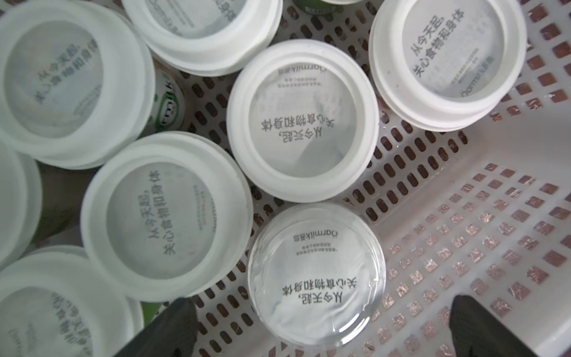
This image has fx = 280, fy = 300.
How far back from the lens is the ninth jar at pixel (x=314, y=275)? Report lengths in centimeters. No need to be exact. 15 cm.
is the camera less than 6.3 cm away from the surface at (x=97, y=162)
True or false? False.
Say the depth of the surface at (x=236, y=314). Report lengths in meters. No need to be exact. 0.22 m.
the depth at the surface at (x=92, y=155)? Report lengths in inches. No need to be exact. 5 in.
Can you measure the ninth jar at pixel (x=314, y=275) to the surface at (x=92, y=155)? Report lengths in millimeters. 117 mm.
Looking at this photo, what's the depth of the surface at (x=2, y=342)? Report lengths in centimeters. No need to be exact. 16 cm.
